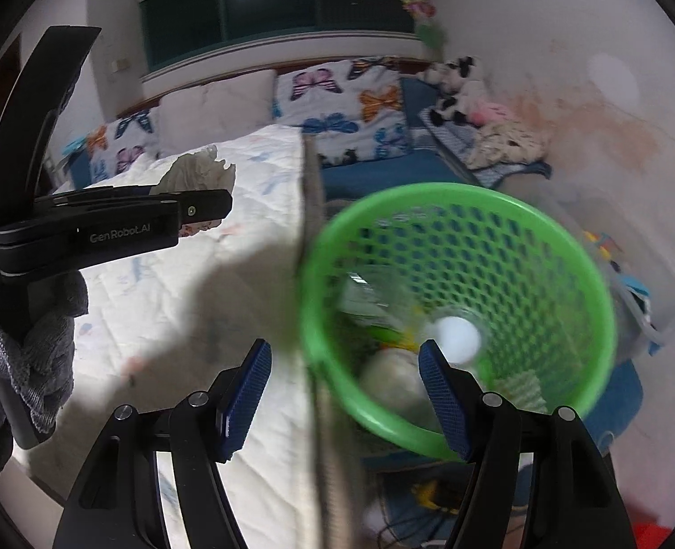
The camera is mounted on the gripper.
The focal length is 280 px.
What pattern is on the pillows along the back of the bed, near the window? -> Colourful butterflies
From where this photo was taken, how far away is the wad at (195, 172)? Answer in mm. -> roughly 141 mm
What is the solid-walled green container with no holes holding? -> The green container's walls aren't solid; they're full of holes, and it holds a few items, including some clear plastic.
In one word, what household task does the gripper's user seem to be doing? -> Tidying
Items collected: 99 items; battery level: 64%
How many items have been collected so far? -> 99 items
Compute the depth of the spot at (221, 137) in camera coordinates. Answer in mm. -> roughly 1000 mm
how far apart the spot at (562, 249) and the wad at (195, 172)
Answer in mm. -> roughly 320 mm
